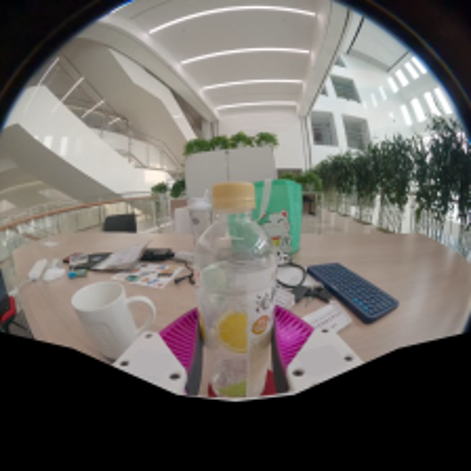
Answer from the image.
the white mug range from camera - 218 mm
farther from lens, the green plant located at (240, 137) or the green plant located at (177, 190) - The green plant located at (177, 190)
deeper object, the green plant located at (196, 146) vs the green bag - The green plant
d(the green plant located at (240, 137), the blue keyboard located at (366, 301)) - 3158 mm
